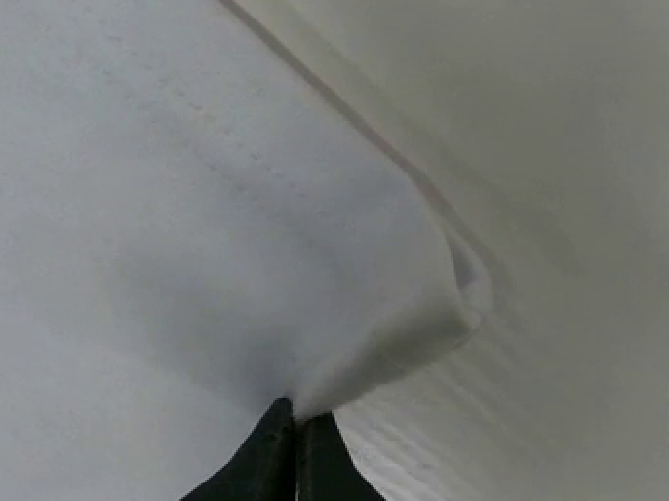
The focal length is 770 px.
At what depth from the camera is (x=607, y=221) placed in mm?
134

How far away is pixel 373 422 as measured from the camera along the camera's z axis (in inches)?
5.79

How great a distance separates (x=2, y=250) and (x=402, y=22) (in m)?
0.077

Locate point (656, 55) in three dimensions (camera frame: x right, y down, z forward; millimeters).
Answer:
(51, -31, 124)

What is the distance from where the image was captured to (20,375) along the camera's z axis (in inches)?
5.56

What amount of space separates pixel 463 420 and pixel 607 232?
45mm

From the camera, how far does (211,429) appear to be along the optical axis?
0.147 m

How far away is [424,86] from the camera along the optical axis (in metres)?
0.124

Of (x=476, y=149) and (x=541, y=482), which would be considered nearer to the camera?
(x=476, y=149)

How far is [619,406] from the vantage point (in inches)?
5.85

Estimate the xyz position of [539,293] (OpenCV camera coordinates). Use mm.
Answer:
(37, 8, 139)

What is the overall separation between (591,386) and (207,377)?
7.4cm

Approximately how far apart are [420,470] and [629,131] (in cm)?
7.5

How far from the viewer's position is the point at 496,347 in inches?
5.61

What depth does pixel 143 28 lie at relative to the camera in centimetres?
12.0

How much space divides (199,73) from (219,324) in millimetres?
44

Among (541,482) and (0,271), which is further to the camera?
(541,482)

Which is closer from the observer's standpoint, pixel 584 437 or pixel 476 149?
pixel 476 149

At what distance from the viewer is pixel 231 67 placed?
12.2 centimetres

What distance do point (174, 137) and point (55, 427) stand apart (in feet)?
0.206

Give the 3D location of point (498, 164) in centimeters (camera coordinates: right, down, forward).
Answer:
(2.7, -1.4, 13.0)
